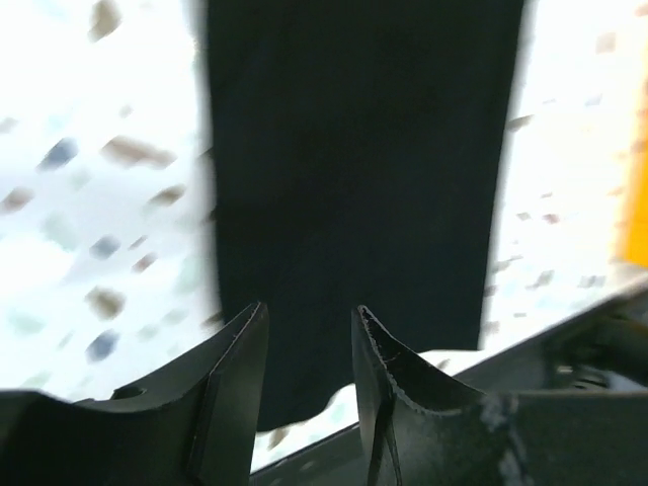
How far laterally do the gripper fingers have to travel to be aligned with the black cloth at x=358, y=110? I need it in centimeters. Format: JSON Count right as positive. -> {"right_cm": 2.7}
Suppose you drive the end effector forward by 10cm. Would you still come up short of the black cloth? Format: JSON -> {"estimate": true}
